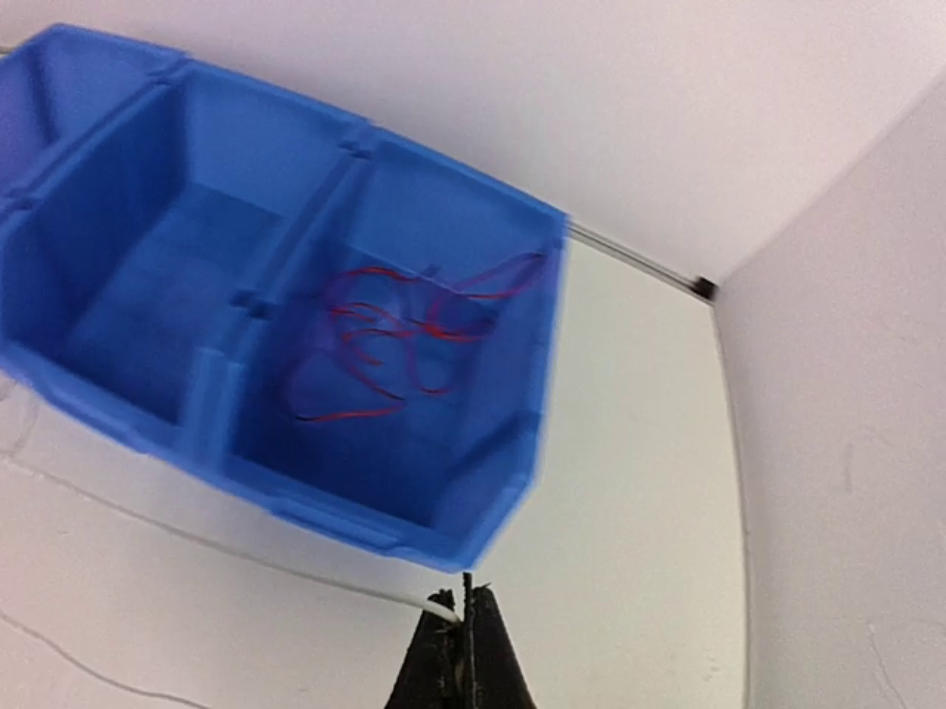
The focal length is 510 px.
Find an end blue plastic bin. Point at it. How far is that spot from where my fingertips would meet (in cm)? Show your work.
Where the fingertips would meet: pixel (459, 614), depth ≈ 9.3 cm
End blue plastic bin: pixel (419, 483), depth ≈ 32.4 cm
Forward = object depth − fingertip depth = 32.4 − 9.3 = 23.1 cm
Right of the fingertips ≈ -2.8 cm
Down from the fingertips ≈ 3.2 cm
Straight-line distance = √(forward² + right² + down²) = √(23.1² + (-2.8)² + 3.2²) = 23.5 cm
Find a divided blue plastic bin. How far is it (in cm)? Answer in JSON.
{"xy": [179, 251], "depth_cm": 33.5}
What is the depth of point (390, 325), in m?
0.377
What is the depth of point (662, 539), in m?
0.378
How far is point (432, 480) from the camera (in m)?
0.328
